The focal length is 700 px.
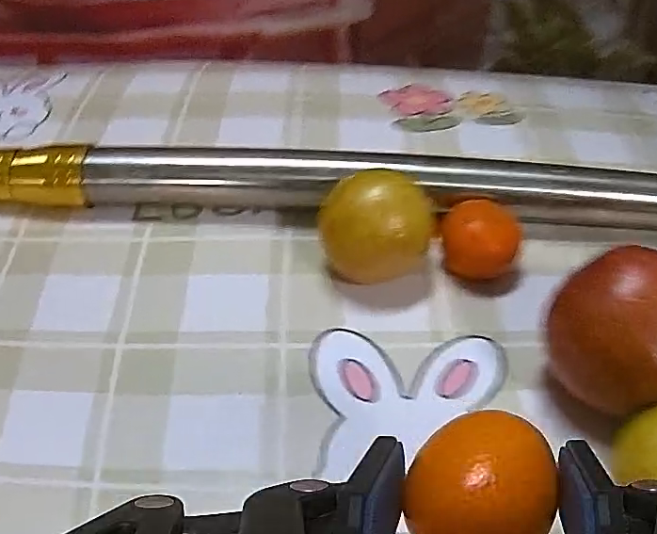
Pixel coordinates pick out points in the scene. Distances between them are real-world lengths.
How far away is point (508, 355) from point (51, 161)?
0.743ft

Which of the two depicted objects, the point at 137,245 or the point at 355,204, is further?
the point at 137,245

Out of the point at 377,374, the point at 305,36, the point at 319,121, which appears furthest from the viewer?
the point at 305,36

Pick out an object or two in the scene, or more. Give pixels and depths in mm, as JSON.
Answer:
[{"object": "small orange", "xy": [482, 488], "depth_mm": 135}, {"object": "tangerine", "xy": [482, 240], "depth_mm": 288}, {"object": "yellow-green fruit", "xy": [376, 225], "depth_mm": 275}, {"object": "checked tablecloth", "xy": [114, 329], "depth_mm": 280}]

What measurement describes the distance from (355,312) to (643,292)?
0.116m

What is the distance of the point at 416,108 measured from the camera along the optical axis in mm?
405

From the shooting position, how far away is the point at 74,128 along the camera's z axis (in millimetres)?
386

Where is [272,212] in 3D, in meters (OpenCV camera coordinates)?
(-0.027, -0.025, 0.330)

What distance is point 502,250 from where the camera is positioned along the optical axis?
28.8 centimetres

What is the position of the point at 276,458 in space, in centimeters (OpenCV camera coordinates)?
(-2.0, 6.6, 24.0)

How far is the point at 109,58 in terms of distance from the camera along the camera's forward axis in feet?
1.991

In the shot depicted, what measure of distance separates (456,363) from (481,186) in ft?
0.286

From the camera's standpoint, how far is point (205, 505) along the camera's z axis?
0.742 feet

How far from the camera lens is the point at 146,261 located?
0.308 metres

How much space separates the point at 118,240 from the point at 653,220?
0.839 ft

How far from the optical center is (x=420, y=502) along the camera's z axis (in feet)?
0.461

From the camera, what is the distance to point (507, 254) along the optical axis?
28.9cm

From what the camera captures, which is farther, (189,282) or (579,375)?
(189,282)
